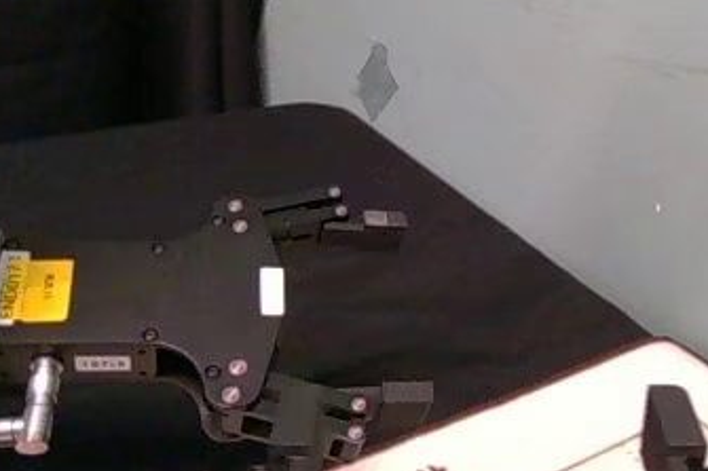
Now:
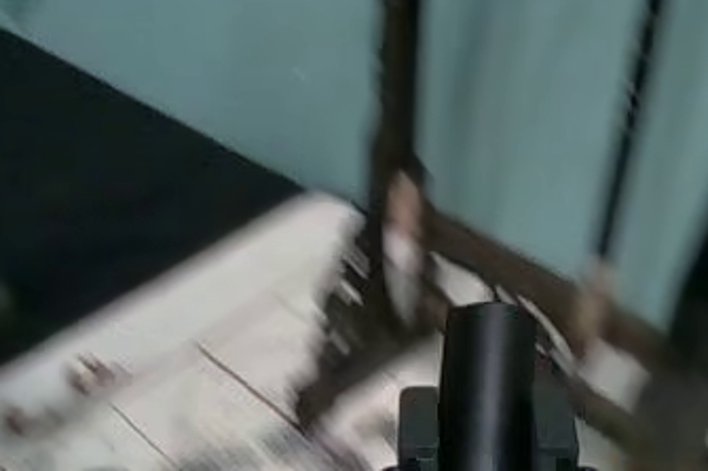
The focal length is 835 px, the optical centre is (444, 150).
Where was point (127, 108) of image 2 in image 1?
[474, 213]
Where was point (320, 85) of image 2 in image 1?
[682, 227]
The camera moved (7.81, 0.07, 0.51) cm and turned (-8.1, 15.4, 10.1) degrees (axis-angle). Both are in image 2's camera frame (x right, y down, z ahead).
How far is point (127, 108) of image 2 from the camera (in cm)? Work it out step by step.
Match in image 1: (474, 213)
Lens distortion: small
Corrected for the turn = (474, 213) rotated by (8.1, -15.4, -10.1) degrees = (247, 109)
Shift in x = 247 - 127 = 120 px
Pixels from centre = 247 - 444 = -197 px
Depth = (focal length * move right - pixels from centre * move ahead) / shift = (835 * 7.81 - (-197) * 0.51) / 120 = (6521.35 - (-100.47)) / 120 = 6621.82 / 120 = 55.2 cm
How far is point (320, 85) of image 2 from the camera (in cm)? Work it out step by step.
Match in image 1: (682, 227)
Lens distortion: small
Corrected for the turn = (682, 227) rotated by (8.1, -15.4, -10.1) degrees = (451, 86)
Shift in x = 451 - 320 = 131 px
Pixels from centre = 451 - 444 = 7 px
Depth = (focal length * move right - pixels from centre * move ahead) / shift = (835 * 7.81 - 7 * 0.51) / 131 = (6521.35 - 3.57) / 131 = 6517.78 / 131 = 49.8 cm
